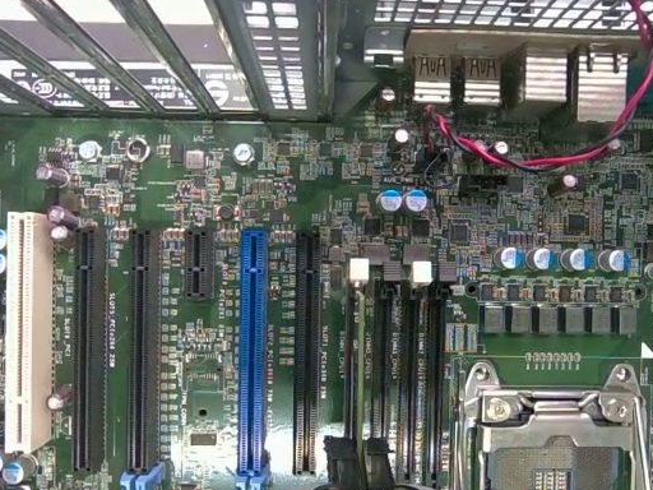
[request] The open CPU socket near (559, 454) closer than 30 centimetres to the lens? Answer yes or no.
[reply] yes
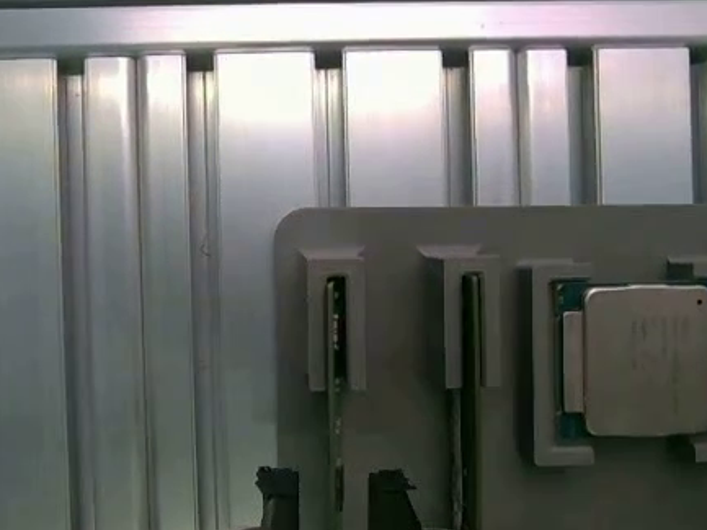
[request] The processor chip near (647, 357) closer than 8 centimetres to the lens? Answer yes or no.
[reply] no
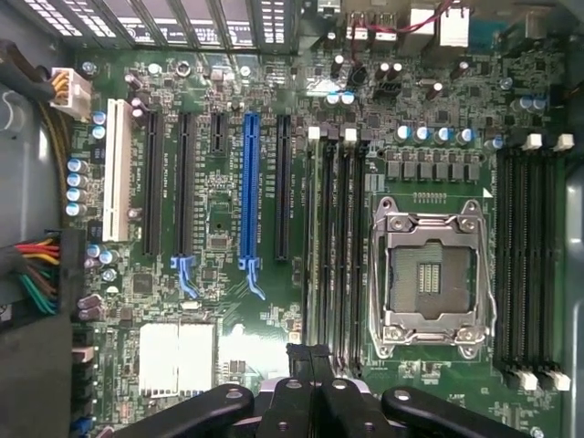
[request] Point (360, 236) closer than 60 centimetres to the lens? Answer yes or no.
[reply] yes
